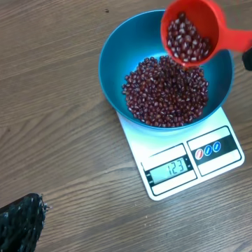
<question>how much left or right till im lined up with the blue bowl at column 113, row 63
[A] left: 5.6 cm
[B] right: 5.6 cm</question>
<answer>A</answer>
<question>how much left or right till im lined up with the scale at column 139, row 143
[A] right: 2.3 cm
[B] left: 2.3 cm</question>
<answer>B</answer>
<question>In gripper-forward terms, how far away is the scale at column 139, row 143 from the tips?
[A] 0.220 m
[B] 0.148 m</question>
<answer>A</answer>
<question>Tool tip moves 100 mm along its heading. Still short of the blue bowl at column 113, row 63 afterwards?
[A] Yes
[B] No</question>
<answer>A</answer>
